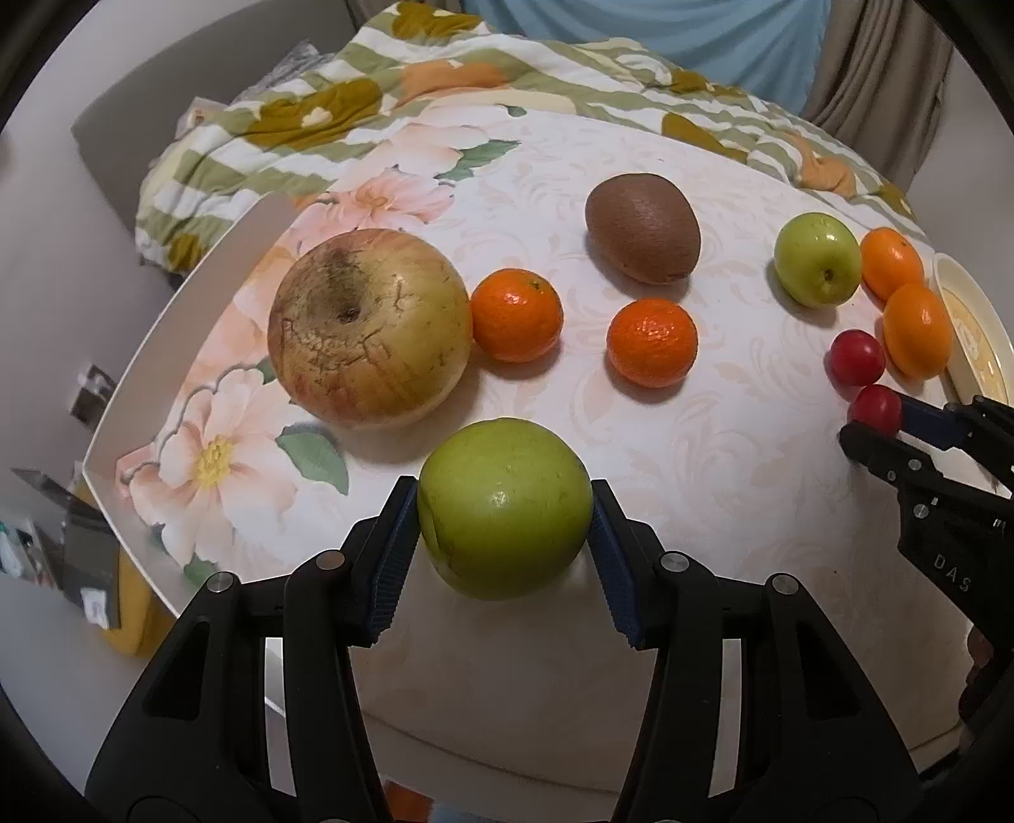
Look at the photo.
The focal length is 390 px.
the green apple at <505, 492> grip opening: 45 millimetres
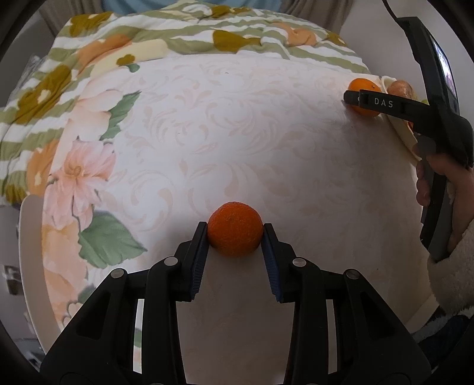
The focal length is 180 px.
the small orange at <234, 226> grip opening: 33 millimetres
